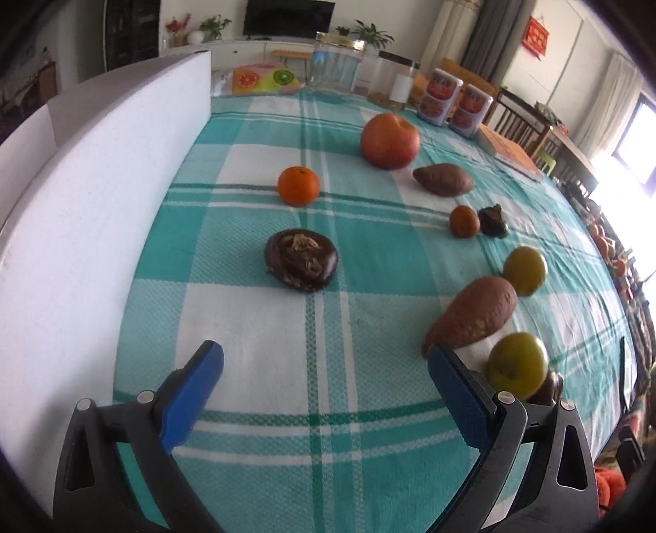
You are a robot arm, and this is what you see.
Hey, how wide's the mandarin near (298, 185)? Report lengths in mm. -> 35mm
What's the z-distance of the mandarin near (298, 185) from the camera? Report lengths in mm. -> 188mm from the camera.
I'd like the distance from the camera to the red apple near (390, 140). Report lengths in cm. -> It's about 23cm away.
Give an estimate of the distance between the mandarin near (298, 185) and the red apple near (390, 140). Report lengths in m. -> I'd say 0.12m.
